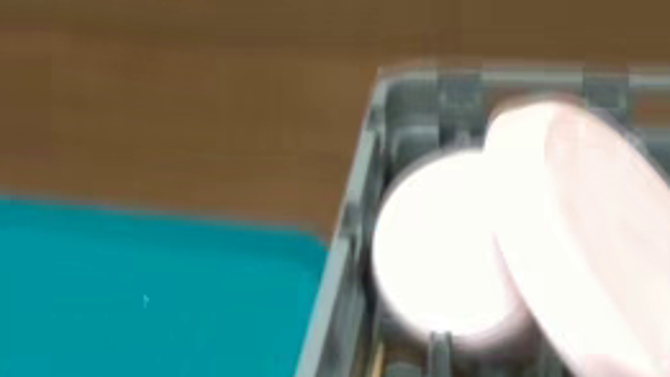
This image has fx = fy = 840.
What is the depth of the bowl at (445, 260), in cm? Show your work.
Actual size ≈ 9.8 cm
Edge pixels: (414, 165), (466, 350)
Size in pixels = √((466 - 414)² + (350 - 165)²) = 192 px
Depth = focal length · actual size / size in pixels = 840 · 9.8 / 192 = 42.9 cm
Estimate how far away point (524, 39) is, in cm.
75.7
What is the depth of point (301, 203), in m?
0.623
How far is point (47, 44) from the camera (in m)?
0.872
